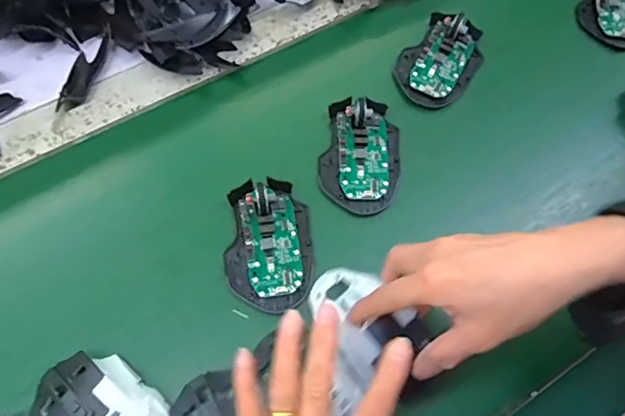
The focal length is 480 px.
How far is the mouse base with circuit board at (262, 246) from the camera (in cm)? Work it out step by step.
Endpoints: (268, 176), (268, 314)
Real size ≈ 11.7 cm
Size in the image = 314 − 176 = 138 px
Distance from the camera = focal length × real size / size in the image = 480 × 11.7 / 138 = 40.7 cm
